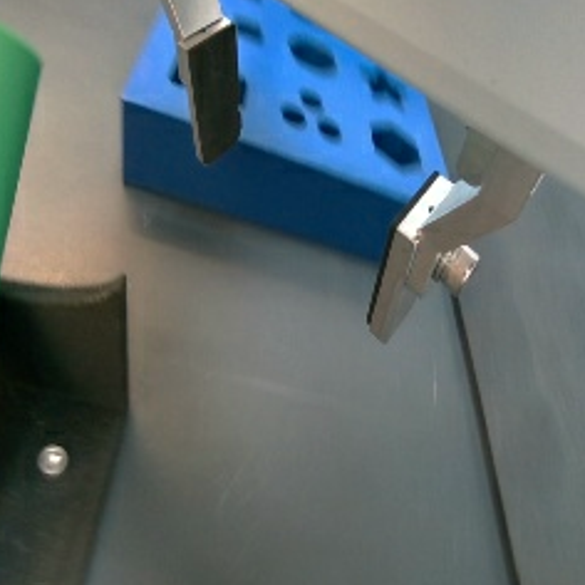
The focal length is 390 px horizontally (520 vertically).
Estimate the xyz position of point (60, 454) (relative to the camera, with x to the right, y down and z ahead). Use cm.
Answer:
(-9.8, 5.2, 15.8)

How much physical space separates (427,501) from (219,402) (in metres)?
0.122

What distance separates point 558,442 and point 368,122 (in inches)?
7.85

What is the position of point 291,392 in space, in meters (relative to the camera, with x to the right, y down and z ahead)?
(-0.001, 0.043, 0.223)

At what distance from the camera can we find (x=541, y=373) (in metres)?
0.242

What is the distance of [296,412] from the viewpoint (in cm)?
21.7

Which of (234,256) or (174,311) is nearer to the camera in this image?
(174,311)

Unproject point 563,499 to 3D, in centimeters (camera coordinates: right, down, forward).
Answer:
(14.2, 8.2, 20.8)

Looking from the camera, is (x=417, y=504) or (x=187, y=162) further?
(x=187, y=162)

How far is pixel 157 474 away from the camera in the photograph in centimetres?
17.9

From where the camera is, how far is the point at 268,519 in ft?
0.608

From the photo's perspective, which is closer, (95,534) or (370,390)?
(95,534)

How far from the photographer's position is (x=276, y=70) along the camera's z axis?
0.967 ft

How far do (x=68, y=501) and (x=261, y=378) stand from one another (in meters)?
0.104

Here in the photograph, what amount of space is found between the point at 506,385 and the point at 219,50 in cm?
22.7

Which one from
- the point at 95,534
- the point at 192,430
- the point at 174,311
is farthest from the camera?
the point at 174,311

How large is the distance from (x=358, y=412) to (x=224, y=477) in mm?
85

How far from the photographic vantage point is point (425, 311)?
0.290 meters

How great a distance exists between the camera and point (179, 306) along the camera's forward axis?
227mm

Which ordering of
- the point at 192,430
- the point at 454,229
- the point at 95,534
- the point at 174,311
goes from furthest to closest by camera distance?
the point at 174,311 > the point at 192,430 > the point at 95,534 > the point at 454,229

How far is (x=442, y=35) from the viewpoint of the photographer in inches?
2.69

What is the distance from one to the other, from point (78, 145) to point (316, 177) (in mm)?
168

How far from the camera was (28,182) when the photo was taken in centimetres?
23.6
